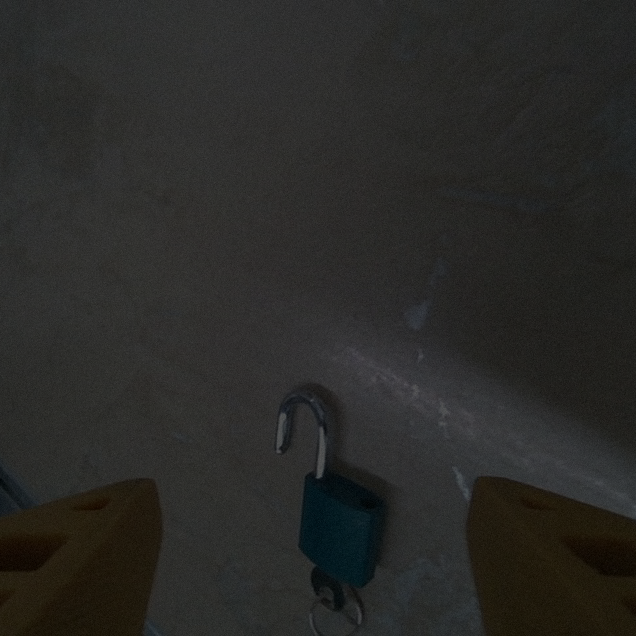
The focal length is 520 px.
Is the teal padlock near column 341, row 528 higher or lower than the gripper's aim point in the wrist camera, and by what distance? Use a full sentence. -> To line the gripper up with the teal padlock near column 341, row 528 in its own frame, it must move 4.5 cm down.
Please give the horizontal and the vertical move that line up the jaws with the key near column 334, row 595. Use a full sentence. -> The gripper is lined up with the key near column 334, row 595 once it moves 0.6 cm right and 7.3 cm down.
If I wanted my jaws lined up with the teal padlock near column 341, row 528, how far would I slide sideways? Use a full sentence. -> The side offset from the fingertips to the teal padlock near column 341, row 528 works out to 0.7 cm right.
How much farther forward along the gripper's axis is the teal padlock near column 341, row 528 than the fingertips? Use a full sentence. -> To be level with the teal padlock near column 341, row 528, the gripper must still advance 3.4 cm.
